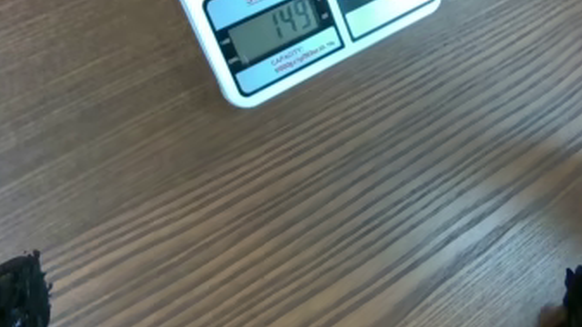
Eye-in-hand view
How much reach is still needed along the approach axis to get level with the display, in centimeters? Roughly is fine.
22
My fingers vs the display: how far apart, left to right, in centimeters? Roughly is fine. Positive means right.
-2
